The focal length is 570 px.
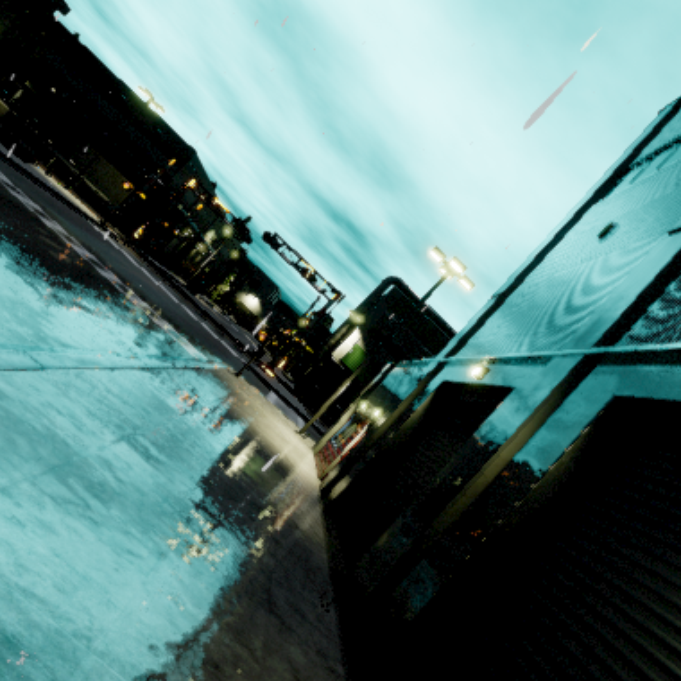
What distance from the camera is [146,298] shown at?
87.8 feet

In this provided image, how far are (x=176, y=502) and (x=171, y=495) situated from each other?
0.13m

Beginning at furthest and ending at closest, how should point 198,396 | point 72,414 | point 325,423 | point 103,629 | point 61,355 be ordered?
point 325,423 → point 198,396 → point 61,355 → point 72,414 → point 103,629

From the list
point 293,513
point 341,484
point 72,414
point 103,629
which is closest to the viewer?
point 103,629

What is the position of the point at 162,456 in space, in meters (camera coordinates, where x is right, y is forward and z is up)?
(-2.40, 7.67, -1.59)

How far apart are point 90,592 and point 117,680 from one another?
746 mm

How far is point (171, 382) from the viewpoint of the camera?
41.3ft

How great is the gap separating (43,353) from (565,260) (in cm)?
1133

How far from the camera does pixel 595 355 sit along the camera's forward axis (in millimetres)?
7442

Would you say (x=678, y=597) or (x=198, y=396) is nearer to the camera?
(x=678, y=597)

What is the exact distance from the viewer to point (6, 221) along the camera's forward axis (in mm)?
15787

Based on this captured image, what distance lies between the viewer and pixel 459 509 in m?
7.46

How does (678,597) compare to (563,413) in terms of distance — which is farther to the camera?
(563,413)

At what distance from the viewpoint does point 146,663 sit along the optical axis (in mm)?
3624

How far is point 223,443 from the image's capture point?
37.1 feet

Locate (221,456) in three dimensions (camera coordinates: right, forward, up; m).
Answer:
(-2.15, 10.27, -2.14)

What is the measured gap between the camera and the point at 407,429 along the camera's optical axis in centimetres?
1444

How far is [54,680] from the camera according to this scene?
2.95 meters

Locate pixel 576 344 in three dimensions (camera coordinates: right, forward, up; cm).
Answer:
(343, 827, -10)

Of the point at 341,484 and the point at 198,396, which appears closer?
the point at 198,396

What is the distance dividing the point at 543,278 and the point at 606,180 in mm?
4330

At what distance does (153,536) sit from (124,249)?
43.4 metres

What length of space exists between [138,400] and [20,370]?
9.32ft
